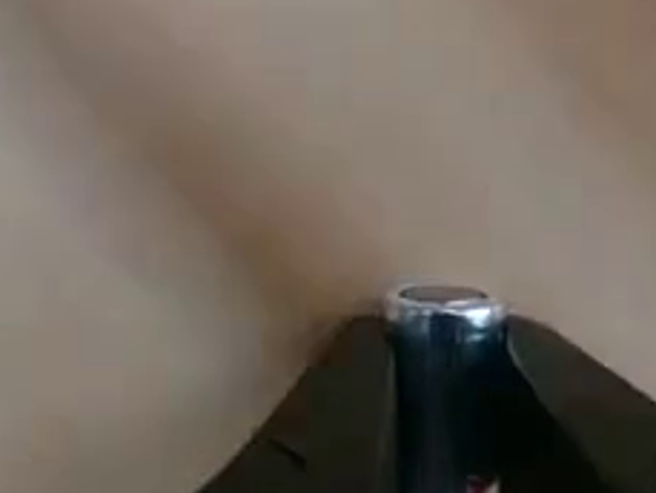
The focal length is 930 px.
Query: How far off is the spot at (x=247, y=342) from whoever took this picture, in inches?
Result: Roughly 4.3 in.
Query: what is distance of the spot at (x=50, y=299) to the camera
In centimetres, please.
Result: It's roughly 11.1 cm from the lens.
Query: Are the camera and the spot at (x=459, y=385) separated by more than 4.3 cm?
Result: yes
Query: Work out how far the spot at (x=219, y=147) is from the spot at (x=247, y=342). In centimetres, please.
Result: Best guess: 2.3 cm.
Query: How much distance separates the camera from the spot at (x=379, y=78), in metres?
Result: That's 0.104 m.
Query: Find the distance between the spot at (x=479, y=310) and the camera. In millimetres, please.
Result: Depth: 98 mm.
